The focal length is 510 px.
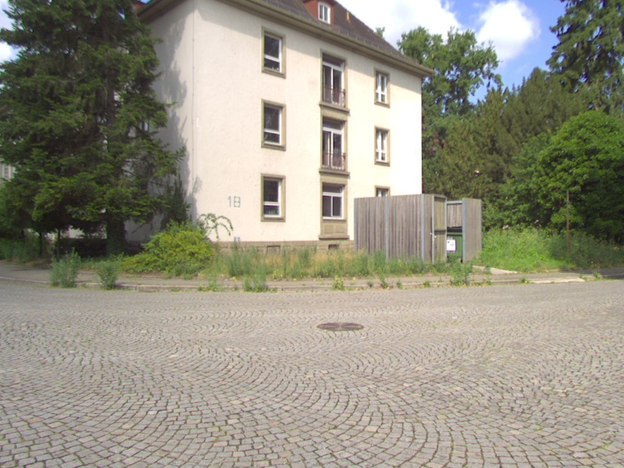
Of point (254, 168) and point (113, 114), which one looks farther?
point (254, 168)

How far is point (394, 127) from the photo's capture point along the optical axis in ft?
104

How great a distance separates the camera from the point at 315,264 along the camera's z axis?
650 inches

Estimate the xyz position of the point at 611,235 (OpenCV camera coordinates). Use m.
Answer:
(13.59, 0.07, 22.40)

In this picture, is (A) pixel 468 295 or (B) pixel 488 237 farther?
(B) pixel 488 237

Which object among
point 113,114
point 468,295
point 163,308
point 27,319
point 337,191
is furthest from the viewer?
point 337,191

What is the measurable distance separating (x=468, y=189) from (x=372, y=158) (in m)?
9.91

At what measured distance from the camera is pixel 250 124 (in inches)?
949

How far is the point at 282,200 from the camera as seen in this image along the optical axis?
25.4 metres

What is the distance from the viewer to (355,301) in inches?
451

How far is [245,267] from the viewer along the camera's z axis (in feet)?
54.7

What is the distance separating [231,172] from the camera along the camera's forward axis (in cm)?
2339

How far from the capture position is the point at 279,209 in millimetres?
25479

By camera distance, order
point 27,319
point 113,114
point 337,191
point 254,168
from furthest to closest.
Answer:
1. point 337,191
2. point 254,168
3. point 113,114
4. point 27,319

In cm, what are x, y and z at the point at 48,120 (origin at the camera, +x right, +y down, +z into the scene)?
(-913, -384, 1815)

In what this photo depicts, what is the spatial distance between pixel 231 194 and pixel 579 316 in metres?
17.1

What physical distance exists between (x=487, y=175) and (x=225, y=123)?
63.1ft

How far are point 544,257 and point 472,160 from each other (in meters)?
15.1

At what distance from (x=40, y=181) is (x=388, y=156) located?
19235mm

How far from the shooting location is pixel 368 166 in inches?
1178

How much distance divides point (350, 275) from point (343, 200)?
42.1ft

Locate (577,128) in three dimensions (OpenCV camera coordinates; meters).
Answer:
(12.32, -4.76, 22.97)

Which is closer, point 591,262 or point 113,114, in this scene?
point 591,262
